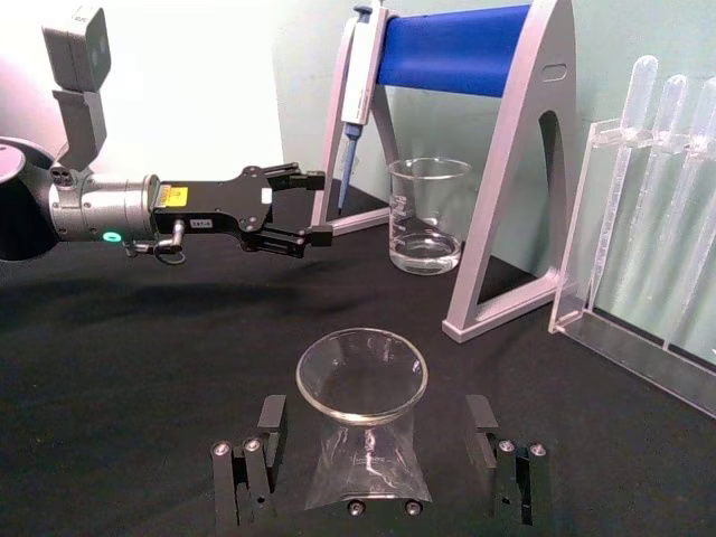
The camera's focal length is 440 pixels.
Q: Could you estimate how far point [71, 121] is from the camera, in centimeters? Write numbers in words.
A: Thirty centimetres
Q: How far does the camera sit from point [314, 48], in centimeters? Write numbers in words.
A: Eighty-two centimetres
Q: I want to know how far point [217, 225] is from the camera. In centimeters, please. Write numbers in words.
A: Thirty-seven centimetres
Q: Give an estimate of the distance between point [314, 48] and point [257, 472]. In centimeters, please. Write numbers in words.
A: Eighty-four centimetres
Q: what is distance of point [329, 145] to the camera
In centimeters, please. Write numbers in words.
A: Fifty-five centimetres
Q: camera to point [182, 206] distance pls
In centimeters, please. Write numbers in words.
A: Thirty-six centimetres
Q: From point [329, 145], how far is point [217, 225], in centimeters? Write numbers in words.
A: Twenty-three centimetres
